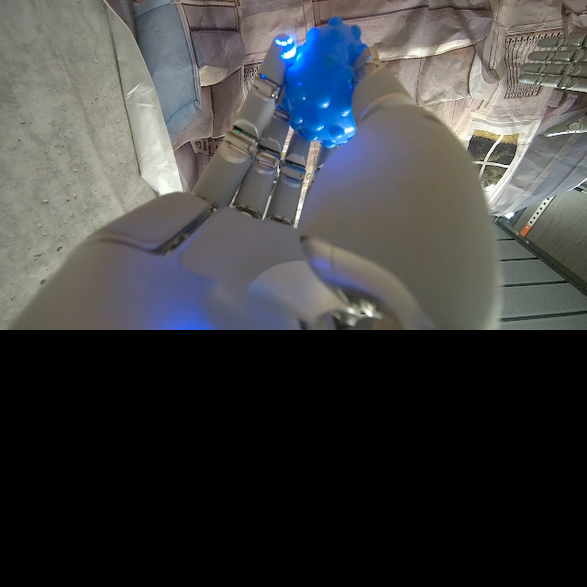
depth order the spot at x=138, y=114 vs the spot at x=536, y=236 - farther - the spot at x=536, y=236
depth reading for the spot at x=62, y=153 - 42.8 cm
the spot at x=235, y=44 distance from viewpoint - 57.9 cm
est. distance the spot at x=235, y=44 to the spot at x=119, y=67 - 32.4 cm
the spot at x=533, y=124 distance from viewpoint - 73.5 cm
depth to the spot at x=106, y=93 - 53.9 cm
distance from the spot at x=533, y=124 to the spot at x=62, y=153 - 137.5 cm
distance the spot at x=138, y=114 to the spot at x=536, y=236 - 280.7 cm
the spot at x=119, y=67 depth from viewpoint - 56.9 cm
